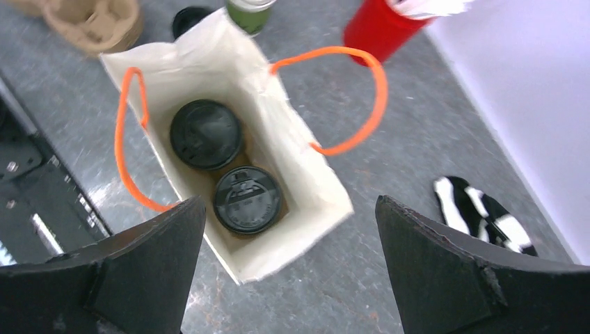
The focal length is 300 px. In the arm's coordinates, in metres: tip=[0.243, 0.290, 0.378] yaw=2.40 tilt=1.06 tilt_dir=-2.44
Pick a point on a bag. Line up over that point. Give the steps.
Bag: pixel (211, 66)
Where the gripper would land: (248, 210)
Gap right in the image: about -0.049 m
Gap up in the image: about 0.142 m
Image right, in the arm's axes = (cos(yaw), sin(yaw)) = (cos(2.40), sin(2.40)) = (-0.737, 0.675)
Image up, in the arm's axes = (-sin(yaw), cos(yaw)) = (-0.675, -0.737)
Move = gap right * image right + gap up * image up = -0.049 * (-0.737, 0.675) + 0.142 * (-0.675, -0.737) = (-0.060, -0.138) m
New position = tip + move = (0.243, 0.290) + (-0.060, -0.138) = (0.183, 0.152) m
Length of the move = sqrt((-0.060)^2 + (-0.138)^2) = 0.150 m
Lined up already (within 0.02 m)? 0.150 >= 0.02, so no
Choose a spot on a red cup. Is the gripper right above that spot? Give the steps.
Red cup: pixel (378, 31)
Where the gripper would land: (248, 210)
Gap right in the image: about 0.205 m
Gap up in the image: about 0.293 m
Image right, in the arm's axes = (cos(yaw), sin(yaw)) = (cos(2.40), sin(2.40)) = (-0.737, 0.675)
Image up, in the arm's axes = (-sin(yaw), cos(yaw)) = (-0.675, -0.737)
Move = gap right * image right + gap up * image up = 0.205 * (-0.737, 0.675) + 0.293 * (-0.675, -0.737) = (-0.349, -0.078) m
New position = tip + move = (0.243, 0.290) + (-0.349, -0.078) = (-0.106, 0.212) m
Length of the move = sqrt((-0.349)^2 + (-0.078)^2) = 0.358 m
Lined up (within 0.02 m)? 0.358 >= 0.02, so no
